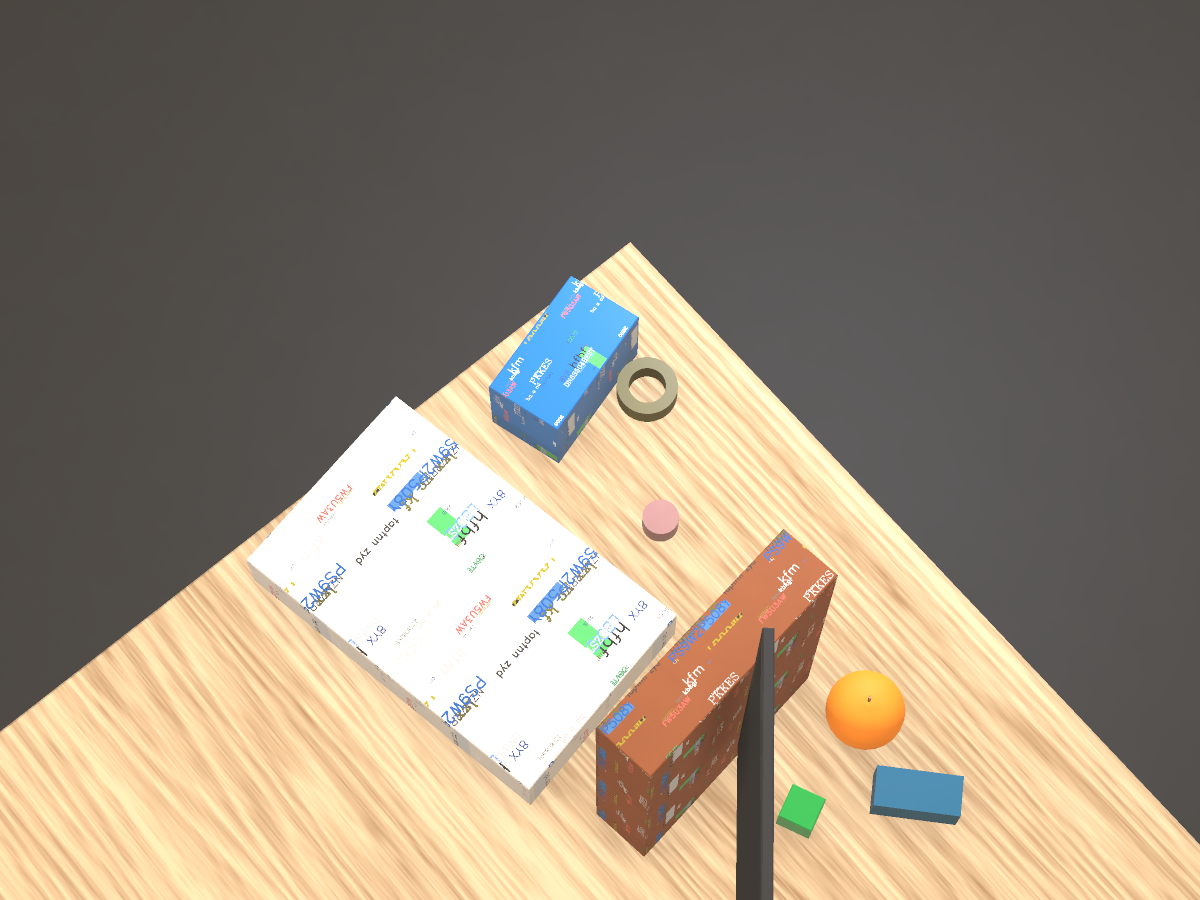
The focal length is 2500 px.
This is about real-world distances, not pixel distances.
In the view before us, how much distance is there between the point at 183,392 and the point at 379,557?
2.930ft

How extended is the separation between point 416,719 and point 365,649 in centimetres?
8.0

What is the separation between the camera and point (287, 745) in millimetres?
2056

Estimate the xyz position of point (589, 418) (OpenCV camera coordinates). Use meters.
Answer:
(-0.009, -0.027, 2.150)

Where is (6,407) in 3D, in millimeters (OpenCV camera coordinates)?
(-682, -49, 2876)

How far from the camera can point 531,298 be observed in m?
2.924

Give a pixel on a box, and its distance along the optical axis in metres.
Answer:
(463, 598), 2.043 metres

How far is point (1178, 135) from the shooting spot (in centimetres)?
299.9

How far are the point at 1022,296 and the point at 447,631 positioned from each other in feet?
3.716

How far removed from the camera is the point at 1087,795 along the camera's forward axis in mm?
2041

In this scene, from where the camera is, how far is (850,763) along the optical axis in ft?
6.727

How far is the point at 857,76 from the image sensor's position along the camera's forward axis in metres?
3.027

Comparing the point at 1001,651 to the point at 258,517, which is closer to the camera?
the point at 1001,651

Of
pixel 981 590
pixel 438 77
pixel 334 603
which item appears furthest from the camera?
pixel 438 77

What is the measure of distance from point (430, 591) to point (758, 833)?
503 millimetres

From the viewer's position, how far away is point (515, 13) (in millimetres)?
3058

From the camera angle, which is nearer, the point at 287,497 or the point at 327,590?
the point at 327,590

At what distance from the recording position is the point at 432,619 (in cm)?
203.6
